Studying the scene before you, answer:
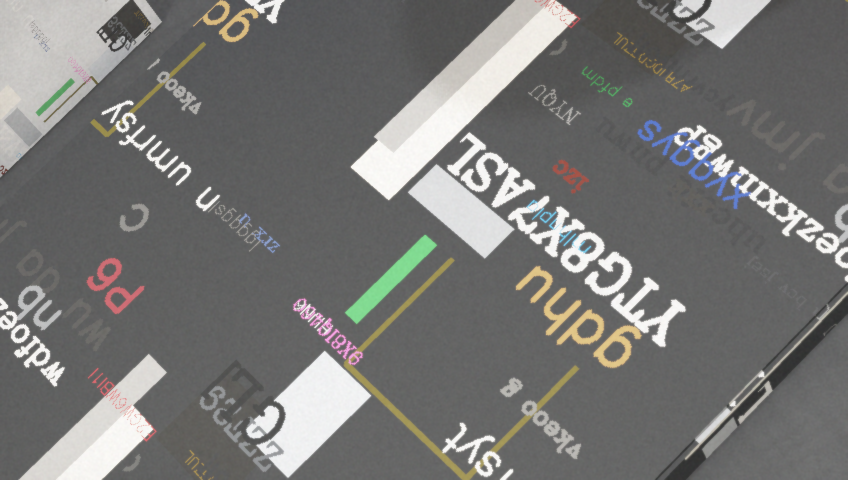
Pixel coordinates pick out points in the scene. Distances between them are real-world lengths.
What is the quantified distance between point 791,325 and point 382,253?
0.090 m

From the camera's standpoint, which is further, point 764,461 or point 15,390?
point 15,390

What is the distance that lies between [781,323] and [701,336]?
0.016m

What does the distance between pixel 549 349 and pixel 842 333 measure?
59 mm

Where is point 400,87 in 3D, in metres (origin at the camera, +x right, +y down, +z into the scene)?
(-0.005, -0.034, 0.430)

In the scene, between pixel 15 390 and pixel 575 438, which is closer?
pixel 575 438

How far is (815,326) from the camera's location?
37.5 cm

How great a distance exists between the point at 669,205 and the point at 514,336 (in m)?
0.042

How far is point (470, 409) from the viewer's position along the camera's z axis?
1.272 feet

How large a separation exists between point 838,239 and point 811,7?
0.056 m

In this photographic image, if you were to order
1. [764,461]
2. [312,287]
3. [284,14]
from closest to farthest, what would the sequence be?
[764,461] → [312,287] → [284,14]

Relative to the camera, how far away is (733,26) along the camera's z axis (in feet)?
1.349

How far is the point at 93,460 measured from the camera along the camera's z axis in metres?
0.409

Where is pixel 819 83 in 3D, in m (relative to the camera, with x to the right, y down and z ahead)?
(0.082, -0.033, 0.398)

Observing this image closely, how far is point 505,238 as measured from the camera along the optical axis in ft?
1.325

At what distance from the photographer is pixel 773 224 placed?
38.6cm

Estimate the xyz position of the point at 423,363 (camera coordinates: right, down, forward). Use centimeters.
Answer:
(0.0, 2.6, 39.6)

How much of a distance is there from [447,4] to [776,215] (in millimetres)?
96

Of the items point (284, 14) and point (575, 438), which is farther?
point (284, 14)

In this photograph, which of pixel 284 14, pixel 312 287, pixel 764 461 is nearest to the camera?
pixel 764 461

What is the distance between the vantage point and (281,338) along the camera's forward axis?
0.409m

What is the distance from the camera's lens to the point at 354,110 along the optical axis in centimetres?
43.1

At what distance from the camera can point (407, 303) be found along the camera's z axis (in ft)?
1.324
